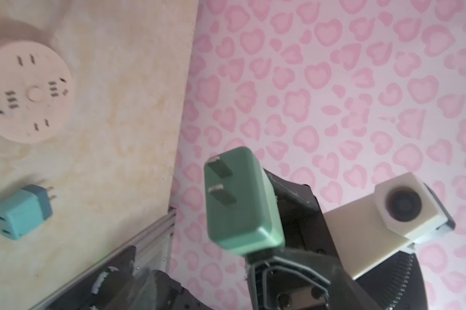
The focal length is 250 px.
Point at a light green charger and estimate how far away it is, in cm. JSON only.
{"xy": [243, 215], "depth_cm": 10.8}
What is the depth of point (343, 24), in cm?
67.3
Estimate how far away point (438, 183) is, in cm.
65.8
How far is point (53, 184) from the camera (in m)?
0.34
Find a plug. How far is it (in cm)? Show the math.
Location: (22, 210)
Edges: (16, 191), (36, 227)
Size in pixels = sqrt((36 - 16)**2 + (227 - 191)**2) = 41 px
Real size ~ 4.7 cm
Distance = focal length * real size / size in pixels = 250 * 4.7 / 41 = 28.7 cm
